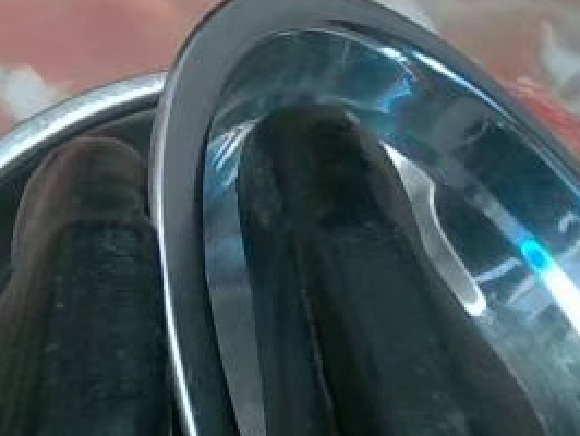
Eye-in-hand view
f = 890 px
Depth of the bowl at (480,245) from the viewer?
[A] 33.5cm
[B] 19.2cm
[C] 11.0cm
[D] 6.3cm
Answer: B
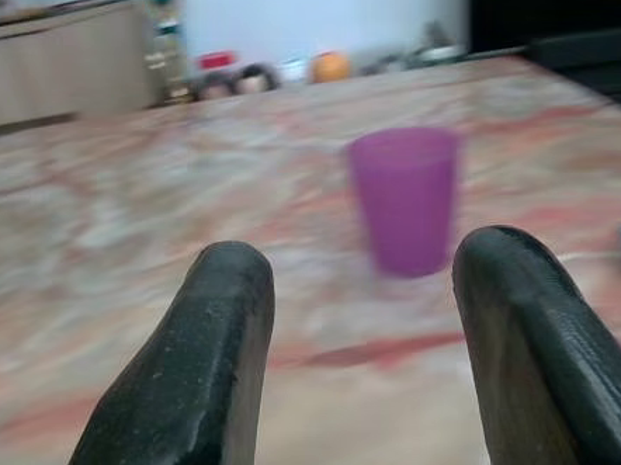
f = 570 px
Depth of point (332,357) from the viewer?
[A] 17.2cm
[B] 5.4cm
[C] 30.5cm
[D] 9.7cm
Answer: C
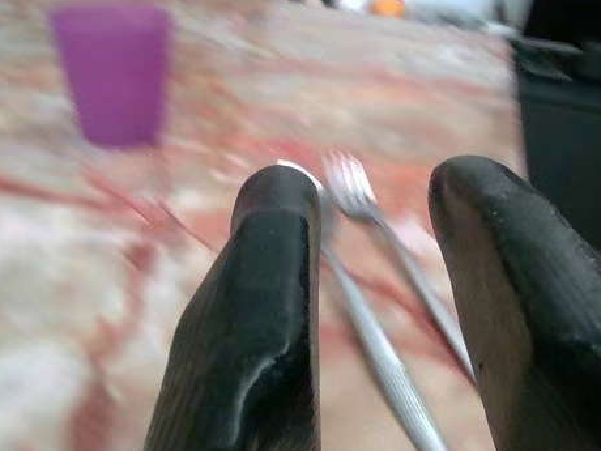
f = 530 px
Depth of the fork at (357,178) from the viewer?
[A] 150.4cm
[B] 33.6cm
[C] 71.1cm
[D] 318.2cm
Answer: B
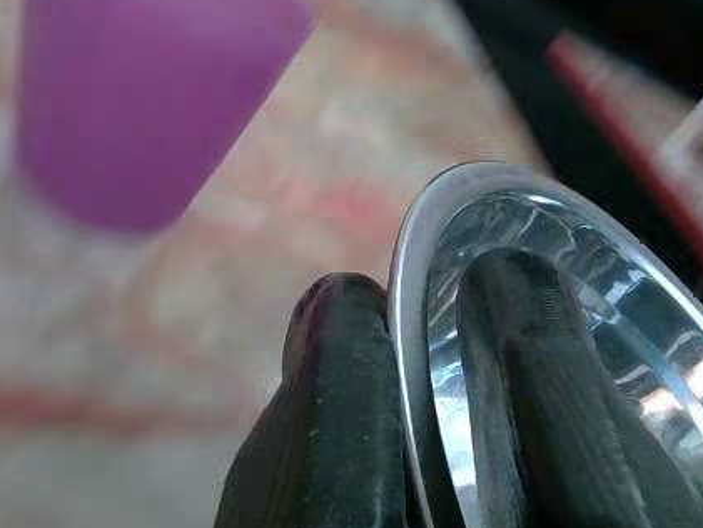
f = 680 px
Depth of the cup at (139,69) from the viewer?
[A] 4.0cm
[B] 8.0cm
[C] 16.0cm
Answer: C
